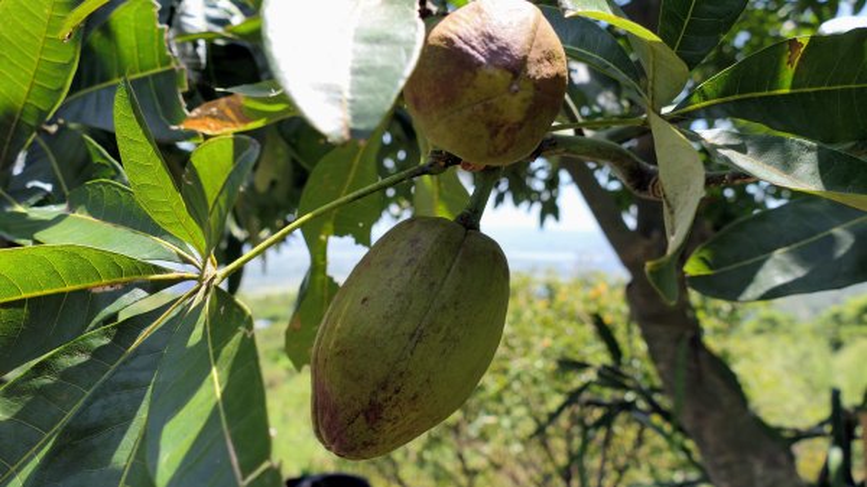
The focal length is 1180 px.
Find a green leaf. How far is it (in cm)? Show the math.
Location: (674, 200)
Edges: (671, 302), (676, 129)
Size in the image = √((676 - 671)² + (302 - 129)²) = 173 px
Physical size ≈ 9.0 cm
Depth = focal length · physical size / size in the image = 1180 · 9.0 / 173 = 61.4 cm
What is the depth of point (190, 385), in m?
0.63
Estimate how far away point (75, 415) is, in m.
0.69
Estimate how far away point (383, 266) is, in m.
0.67
